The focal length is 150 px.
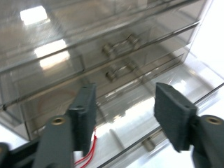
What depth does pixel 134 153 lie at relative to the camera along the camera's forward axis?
16.0 cm

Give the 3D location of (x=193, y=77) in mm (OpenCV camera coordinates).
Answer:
(118, -9, 218)

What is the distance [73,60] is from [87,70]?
0.76 inches

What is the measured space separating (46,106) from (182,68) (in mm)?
194

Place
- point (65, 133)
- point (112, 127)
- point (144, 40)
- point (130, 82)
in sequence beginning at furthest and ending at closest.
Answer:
1. point (130, 82)
2. point (112, 127)
3. point (144, 40)
4. point (65, 133)

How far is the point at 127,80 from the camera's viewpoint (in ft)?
0.698

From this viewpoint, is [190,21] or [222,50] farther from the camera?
[222,50]

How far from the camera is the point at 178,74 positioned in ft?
0.731

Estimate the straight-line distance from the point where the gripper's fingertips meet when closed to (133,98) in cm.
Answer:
9.0

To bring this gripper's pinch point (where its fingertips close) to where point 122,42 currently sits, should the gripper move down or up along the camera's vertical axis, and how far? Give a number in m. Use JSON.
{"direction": "up", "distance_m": 0.045}

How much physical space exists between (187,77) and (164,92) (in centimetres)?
15.4

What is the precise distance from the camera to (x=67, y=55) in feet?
0.385

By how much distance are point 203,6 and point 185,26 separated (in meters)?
0.028

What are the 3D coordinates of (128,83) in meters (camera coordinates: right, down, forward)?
(0.023, 0.000, 0.212)

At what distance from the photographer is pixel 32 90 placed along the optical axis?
0.124 m

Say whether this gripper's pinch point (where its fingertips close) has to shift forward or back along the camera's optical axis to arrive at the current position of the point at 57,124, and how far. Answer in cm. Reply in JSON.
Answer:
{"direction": "back", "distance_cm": 4.6}

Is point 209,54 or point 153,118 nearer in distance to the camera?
point 153,118

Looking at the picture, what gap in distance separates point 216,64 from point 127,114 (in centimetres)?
16.5

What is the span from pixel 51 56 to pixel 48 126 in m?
0.060

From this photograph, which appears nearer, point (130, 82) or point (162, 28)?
point (162, 28)

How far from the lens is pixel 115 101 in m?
0.198

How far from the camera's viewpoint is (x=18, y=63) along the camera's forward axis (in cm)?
10.1

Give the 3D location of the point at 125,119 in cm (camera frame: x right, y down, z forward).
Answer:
(1.6, 4.3, 18.3)

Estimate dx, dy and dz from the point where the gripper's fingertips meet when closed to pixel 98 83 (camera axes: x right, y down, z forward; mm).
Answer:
(-25, -9, 48)

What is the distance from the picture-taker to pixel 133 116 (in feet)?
0.608

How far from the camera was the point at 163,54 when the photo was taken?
19.1 centimetres

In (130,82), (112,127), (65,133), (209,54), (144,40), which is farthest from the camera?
(209,54)
